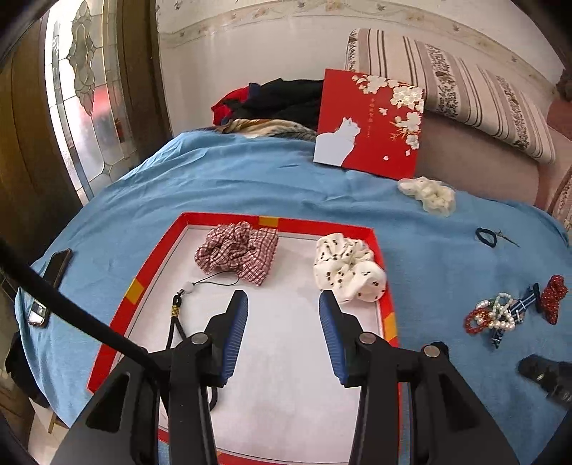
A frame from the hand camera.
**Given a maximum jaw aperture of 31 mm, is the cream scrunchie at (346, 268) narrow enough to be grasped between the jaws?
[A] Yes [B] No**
B

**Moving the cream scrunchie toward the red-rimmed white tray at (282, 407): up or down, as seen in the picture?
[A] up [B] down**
B

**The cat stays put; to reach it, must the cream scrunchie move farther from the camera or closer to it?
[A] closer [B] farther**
B

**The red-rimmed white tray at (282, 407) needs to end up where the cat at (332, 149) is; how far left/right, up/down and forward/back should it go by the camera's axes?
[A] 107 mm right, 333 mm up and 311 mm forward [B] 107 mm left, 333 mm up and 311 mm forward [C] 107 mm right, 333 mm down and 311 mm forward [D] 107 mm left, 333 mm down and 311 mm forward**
A

